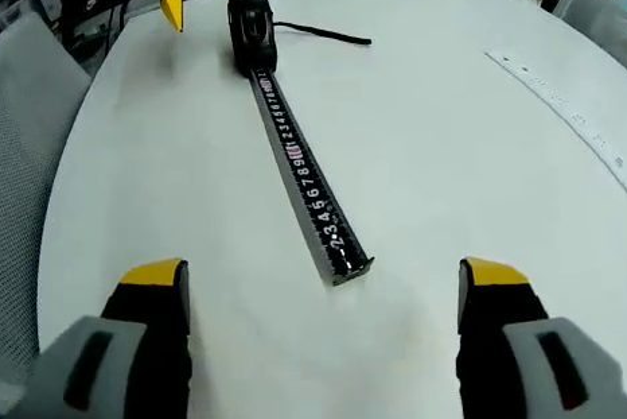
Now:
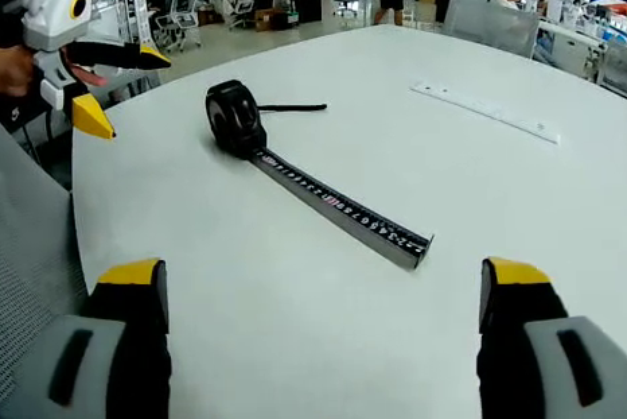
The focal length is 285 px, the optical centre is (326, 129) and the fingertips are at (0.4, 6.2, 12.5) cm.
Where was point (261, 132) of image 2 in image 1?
[272, 52]
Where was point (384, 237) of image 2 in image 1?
[318, 228]
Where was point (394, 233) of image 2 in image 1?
[335, 227]
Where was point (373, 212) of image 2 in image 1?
[329, 186]
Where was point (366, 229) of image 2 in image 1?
[306, 207]
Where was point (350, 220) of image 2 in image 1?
[297, 185]
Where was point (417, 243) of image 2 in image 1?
[353, 255]
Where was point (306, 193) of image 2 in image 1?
[274, 133]
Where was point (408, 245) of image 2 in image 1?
[341, 252]
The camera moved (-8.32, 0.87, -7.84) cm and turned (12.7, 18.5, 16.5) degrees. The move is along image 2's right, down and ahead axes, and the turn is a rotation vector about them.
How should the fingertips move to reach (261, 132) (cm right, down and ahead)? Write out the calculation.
Same point in image 1: (272, 52)
Lens distortion: small
Corrected for the turn = (272, 52) rotated by (-12.7, -18.5, -16.5) degrees = (157, 145)
Shift in x = 157 − 261 = -104 px
Pixels from centre = 157 − 326 = -169 px
Depth = (focal length × move right − pixels from centre × move ahead) ÷ shift = (285 × (-8.32) − (-169) × (-7.84)) ÷ (-104) = (-2371.2 − 1324.96) ÷ (-104) = -3696.16 ÷ (-104) = 35.5 cm
Right of the camera = (x − centre x) × depth ÷ focal length = (261 − 326) × 35.5 ÷ 285 = -8.1 cm
Down from the camera = (y − centre y) × depth ÷ focal length = (132 − 129) × 35.5 ÷ 285 = 0.4 cm
From the fingertips = (right, down, depth) − fingertips = (-8.1, 0.4, 35.5) − (0.4, 6.2, 12.5) = (-8.5, -5.8, 23.0) cm
If I closed now, would that point be between the fingertips? no
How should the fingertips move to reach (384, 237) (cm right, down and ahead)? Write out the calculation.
Same point in image 1: (318, 228)
Lens distortion: small
Corrected for the turn = (318, 228) rotated by (-12.7, -18.5, -16.5) degrees = (261, 325)
Shift in x = 261 − 384 = -123 px
Pixels from centre = 261 − 326 = -65 px
Depth = (focal length × move right − pixels from centre × move ahead) ÷ shift = (285 × (-8.32) − (-65) × (-7.84)) ÷ (-123) = (-2371.2 − 509.6) ÷ (-123) = -2880.8 ÷ (-123) = 23.4 cm
Right of the camera ≈ 5.1 cm
Down from the camera ≈ 9.5 cm
From the fingertips = (right, down, depth) − fingertips = (5.1, 9.5, 23.4) − (0.4, 6.2, 12.5) = (4.7, 3.3, 10.9) cm
If I closed now, would that point be between the fingertips? no
